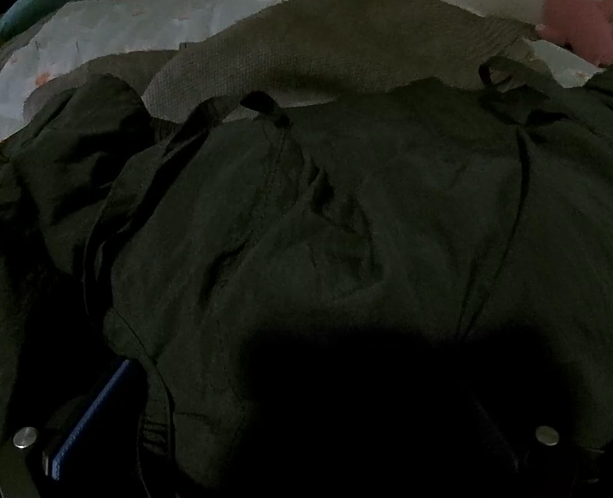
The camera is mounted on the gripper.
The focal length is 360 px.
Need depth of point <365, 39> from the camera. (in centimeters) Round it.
About 28 cm from the camera.

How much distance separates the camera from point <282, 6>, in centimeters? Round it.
Close to 30 cm.

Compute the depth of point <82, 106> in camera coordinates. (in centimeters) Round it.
Roughly 17 cm from the viewpoint.

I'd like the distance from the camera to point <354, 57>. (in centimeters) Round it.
It's 27 cm away.

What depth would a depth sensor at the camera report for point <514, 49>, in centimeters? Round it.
It's roughly 31 cm from the lens.

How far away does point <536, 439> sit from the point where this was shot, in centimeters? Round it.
6 cm or so.

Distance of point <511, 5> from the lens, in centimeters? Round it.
76 cm or so.

